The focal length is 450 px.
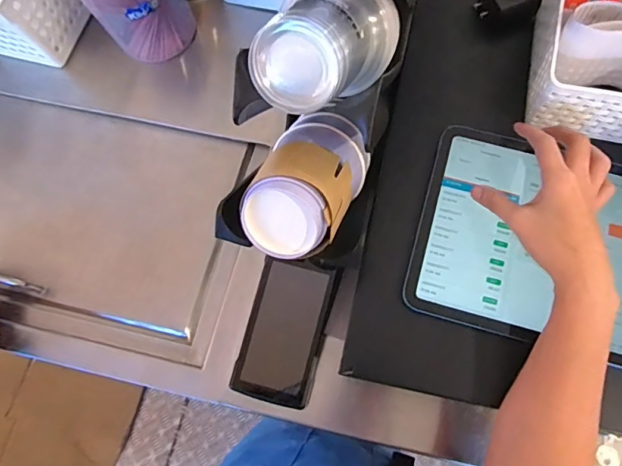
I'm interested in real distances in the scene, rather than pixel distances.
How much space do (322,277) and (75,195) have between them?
34.8cm

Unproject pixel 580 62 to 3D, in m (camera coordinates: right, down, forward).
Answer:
(0.233, -0.147, 0.363)

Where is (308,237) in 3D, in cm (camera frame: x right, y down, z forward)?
(-0.1, 0.3, 34.3)

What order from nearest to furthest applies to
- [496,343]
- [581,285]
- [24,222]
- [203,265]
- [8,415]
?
1. [581,285]
2. [496,343]
3. [203,265]
4. [24,222]
5. [8,415]

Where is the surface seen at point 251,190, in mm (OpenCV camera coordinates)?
(-42, -32, 338)

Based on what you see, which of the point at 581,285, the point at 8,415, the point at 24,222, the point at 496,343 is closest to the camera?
the point at 581,285

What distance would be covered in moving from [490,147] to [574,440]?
248mm

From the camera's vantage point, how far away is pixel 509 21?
0.442 meters

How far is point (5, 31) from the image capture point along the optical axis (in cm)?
57.2

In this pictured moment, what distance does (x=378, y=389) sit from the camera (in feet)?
2.675

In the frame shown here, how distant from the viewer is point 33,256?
59.8 cm

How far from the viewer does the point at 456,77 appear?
1.444 feet

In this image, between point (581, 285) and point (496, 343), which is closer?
point (581, 285)

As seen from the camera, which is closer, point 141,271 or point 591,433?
point 591,433

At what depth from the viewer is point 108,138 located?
0.619m

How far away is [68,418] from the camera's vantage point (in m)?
1.349

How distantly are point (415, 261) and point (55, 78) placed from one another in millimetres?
559

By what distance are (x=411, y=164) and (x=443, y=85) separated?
9.1cm

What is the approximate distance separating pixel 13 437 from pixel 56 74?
3.672ft

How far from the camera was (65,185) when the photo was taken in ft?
2.015

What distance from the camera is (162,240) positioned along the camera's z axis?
570 millimetres

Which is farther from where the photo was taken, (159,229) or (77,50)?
(77,50)

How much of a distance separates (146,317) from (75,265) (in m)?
0.113
